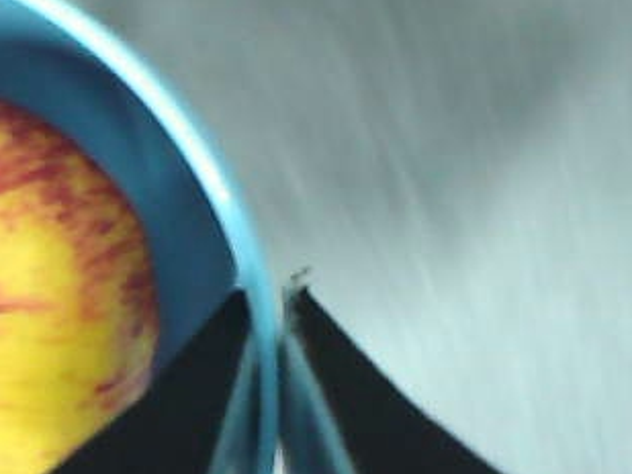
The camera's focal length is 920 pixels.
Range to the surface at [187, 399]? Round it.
10cm
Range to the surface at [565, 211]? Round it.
23cm
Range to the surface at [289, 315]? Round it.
12cm
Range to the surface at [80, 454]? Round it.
9cm
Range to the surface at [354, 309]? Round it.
24cm
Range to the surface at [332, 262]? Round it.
24cm
